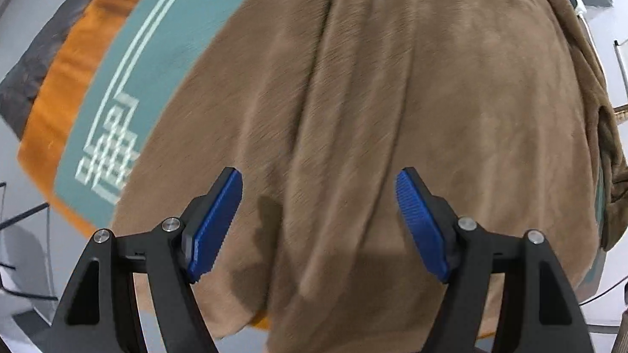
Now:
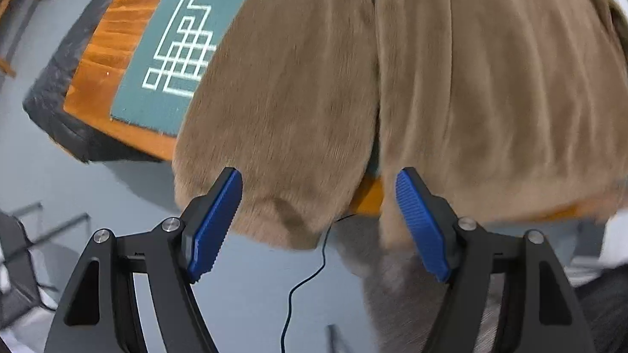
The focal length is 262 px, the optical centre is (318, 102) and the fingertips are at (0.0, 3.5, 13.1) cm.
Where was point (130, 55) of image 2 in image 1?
[68, 132]
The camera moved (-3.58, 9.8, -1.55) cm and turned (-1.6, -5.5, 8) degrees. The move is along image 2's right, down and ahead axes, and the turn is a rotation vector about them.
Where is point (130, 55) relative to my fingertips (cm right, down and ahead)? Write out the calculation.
In image 1: (68, 132)
Lens distortion: too large to triangulate
Estimated depth ≈ 19.5 cm
Right of the camera ≈ -17.6 cm
Down from the camera ≈ -4.4 cm
From the fingertips = (right, down, depth) - fingertips = (-17.6, -4.4, 19.5) - (0.0, 3.5, 13.1) = (-17.6, -7.9, 6.4) cm
Between the fingers? no
